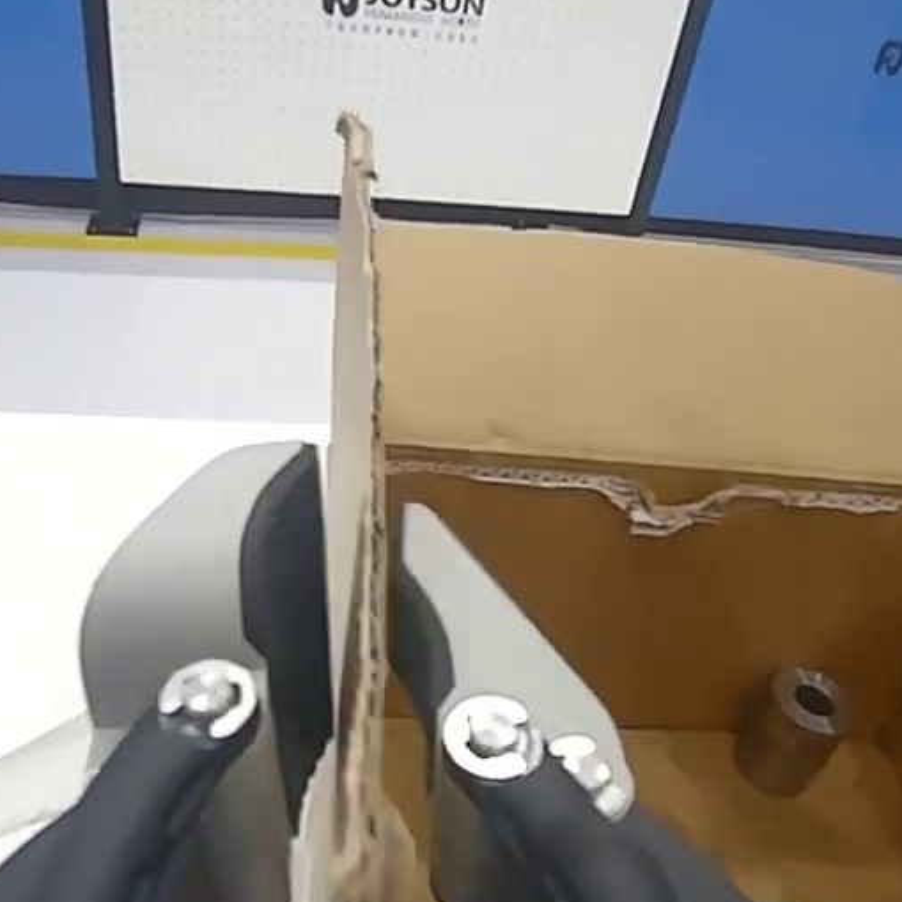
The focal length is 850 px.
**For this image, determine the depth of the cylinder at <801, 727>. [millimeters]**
355 millimeters

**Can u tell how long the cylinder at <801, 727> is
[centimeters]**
5.7 centimeters

